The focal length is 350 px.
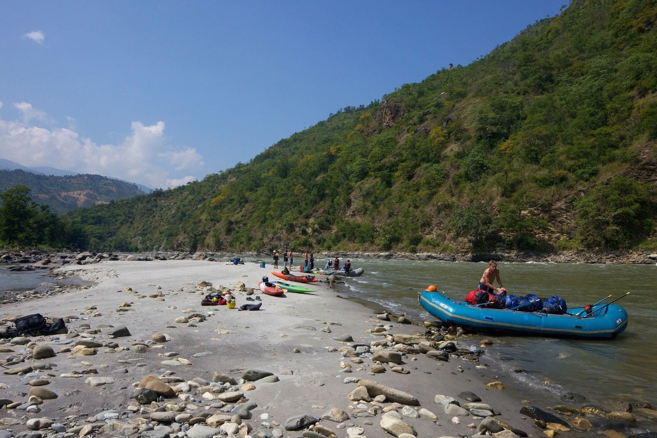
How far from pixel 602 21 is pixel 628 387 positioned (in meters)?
81.3

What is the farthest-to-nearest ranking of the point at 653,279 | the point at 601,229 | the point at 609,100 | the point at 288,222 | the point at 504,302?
the point at 288,222 > the point at 609,100 > the point at 601,229 > the point at 653,279 > the point at 504,302

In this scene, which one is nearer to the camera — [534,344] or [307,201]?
[534,344]

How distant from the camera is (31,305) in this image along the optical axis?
10.7 m

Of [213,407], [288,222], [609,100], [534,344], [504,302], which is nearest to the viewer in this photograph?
[213,407]

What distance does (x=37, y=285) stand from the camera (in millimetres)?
18531

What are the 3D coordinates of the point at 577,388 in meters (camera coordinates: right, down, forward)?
(4.07, 2.77, 5.73)

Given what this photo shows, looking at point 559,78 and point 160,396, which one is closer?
point 160,396

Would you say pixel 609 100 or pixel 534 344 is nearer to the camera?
pixel 534 344

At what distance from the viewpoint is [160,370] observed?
195 inches

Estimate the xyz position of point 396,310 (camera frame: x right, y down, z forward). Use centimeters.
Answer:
(243, 326, 1252)

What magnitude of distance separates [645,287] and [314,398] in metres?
19.9

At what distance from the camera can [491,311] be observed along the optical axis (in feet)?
30.8

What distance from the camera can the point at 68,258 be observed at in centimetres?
4197

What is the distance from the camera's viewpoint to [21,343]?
589 centimetres

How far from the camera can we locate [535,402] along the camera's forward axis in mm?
5074

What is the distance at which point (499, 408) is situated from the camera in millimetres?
4699

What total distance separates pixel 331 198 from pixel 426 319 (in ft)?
216

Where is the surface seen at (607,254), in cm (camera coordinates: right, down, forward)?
(2740, 347, 3444)

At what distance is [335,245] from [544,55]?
5433 cm

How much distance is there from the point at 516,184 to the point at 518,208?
16.1 ft

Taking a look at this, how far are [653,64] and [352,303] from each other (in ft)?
178

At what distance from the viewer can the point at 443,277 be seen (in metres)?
22.8
